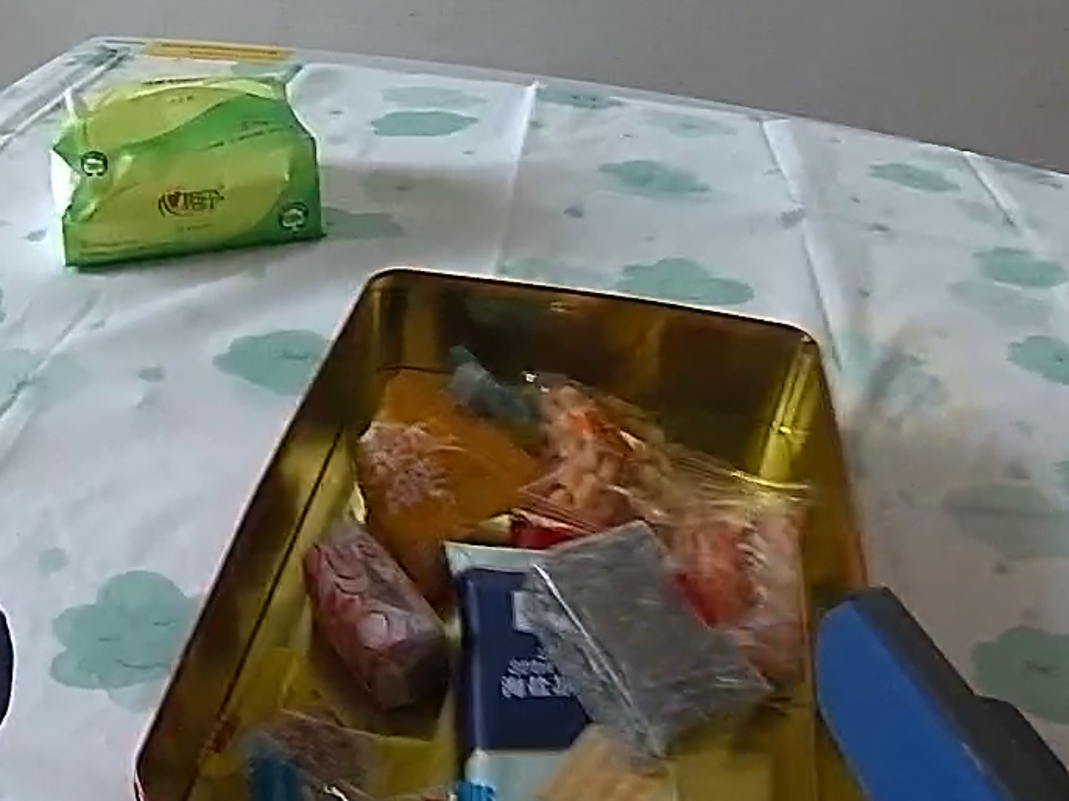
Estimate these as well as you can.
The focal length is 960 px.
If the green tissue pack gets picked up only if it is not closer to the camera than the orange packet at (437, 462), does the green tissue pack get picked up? yes
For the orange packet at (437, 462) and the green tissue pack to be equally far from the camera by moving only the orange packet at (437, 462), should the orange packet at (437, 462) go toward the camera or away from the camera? away from the camera
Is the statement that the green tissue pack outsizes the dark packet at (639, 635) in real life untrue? no
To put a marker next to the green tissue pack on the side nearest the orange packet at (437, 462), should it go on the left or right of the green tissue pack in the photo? right
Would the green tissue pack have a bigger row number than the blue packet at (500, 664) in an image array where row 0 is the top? no
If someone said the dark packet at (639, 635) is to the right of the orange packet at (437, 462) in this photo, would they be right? yes
